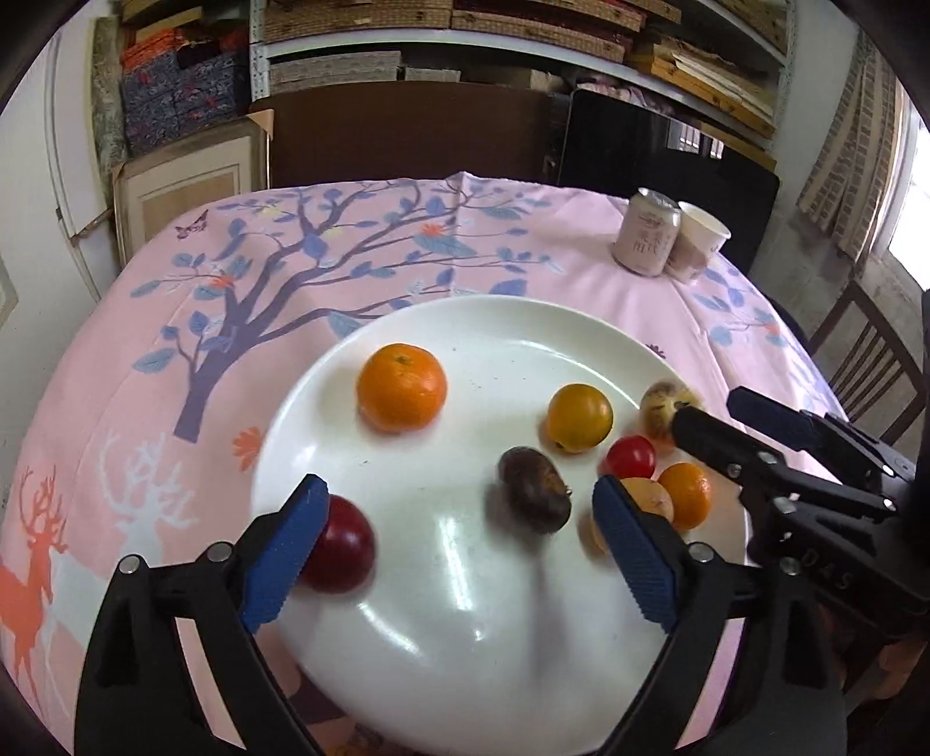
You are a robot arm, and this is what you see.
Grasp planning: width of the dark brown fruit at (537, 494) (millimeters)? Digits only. 25
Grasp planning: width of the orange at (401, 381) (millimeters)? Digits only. 45
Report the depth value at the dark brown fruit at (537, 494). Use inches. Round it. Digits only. 6
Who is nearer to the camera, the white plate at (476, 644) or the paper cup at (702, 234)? white plate
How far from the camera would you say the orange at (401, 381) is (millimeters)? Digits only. 170
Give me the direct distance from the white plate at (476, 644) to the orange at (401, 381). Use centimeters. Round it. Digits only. 13
